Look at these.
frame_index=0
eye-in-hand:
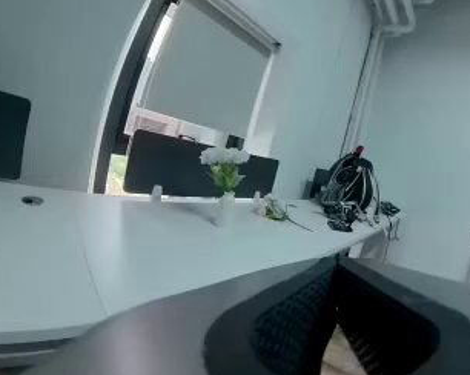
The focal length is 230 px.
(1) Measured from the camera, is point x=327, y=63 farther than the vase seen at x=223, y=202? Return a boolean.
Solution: true
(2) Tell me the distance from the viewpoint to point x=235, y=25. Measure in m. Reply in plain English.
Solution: I'd estimate 1.17 meters.
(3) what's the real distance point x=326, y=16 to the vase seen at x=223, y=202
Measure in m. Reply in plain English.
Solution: Approximately 1.52 meters.
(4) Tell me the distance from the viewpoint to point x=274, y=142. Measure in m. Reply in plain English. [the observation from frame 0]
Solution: Its depth is about 1.40 meters.
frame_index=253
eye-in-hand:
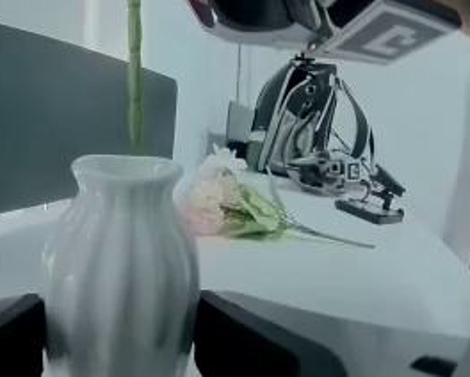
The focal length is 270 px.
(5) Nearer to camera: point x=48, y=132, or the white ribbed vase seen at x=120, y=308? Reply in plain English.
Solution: Closer: the white ribbed vase seen at x=120, y=308
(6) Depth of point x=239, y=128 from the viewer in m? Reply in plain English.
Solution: Roughly 1.05 meters from the viewpoint.
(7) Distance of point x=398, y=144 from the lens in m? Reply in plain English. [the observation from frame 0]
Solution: Somewhere near 1.90 meters.
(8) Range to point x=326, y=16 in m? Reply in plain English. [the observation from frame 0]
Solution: Close to 1.32 meters.
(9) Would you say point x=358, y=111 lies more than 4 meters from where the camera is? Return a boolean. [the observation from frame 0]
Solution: false
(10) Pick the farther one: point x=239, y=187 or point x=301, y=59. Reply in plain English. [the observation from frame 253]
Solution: Point x=301, y=59 is further.
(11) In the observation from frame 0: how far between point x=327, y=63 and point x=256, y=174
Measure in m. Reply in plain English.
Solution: Estimated: 1.07 meters.
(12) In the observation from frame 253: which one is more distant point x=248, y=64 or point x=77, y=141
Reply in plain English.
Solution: Point x=248, y=64 is deeper.
